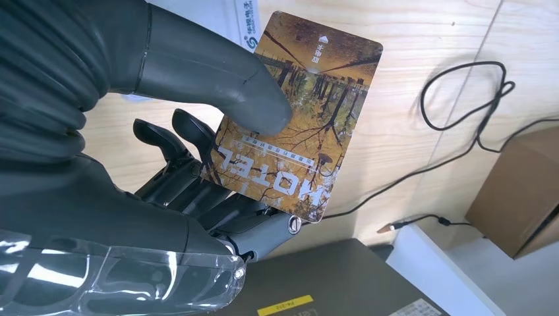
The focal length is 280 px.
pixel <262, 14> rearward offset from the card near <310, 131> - 118 millimeters.
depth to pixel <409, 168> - 450 millimeters.
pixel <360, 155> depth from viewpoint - 398 millimeters.
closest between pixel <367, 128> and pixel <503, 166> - Pixel <367, 128>.
